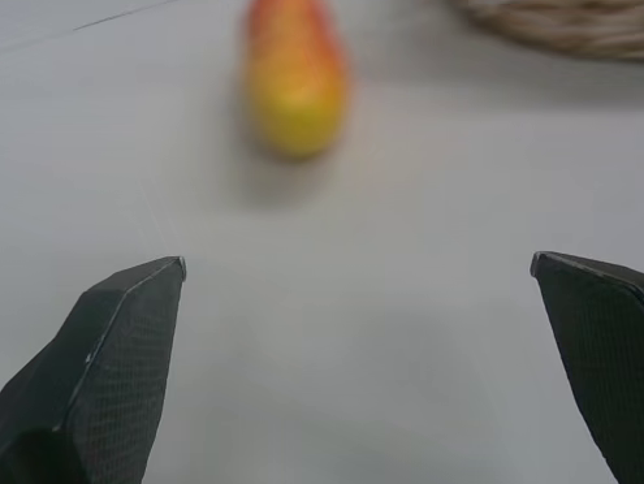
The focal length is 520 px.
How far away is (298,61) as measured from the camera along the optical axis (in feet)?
0.64

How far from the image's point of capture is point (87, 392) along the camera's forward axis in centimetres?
5.9

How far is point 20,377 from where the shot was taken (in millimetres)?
60

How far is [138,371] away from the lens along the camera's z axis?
74mm

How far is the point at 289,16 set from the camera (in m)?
0.21

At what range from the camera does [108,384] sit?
6.4 cm

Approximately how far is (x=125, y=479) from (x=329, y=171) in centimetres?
15.8

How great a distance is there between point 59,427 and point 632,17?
257 mm

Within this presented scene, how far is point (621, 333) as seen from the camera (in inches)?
2.97

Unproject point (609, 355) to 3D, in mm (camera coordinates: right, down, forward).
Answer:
(43, 17, 78)

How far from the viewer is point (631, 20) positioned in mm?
220

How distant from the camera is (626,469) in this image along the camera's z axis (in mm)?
74

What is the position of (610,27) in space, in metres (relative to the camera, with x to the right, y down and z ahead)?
(0.126, -0.093, 0.226)

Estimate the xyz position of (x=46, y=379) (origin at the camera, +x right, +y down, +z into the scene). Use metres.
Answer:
(-0.032, 0.016, 0.059)
